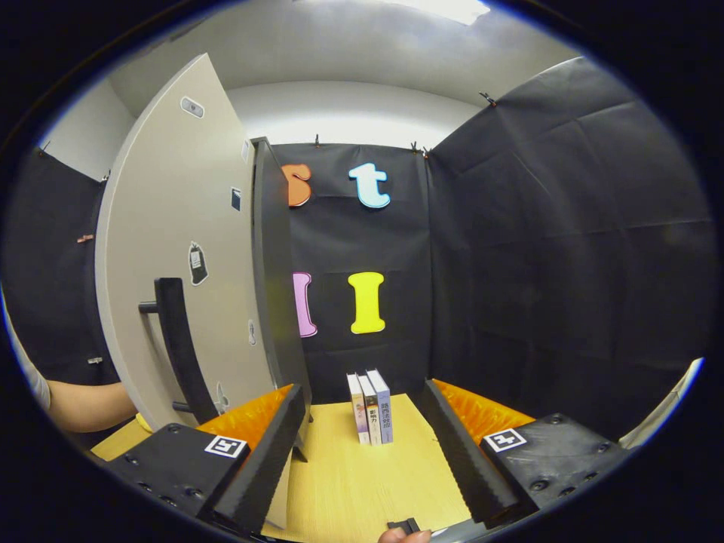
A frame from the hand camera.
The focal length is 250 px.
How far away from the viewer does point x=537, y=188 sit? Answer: 49.6 cm
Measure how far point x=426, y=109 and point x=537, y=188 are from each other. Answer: 116.6 cm
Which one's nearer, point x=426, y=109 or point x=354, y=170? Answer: point x=354, y=170
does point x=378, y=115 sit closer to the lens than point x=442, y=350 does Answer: no
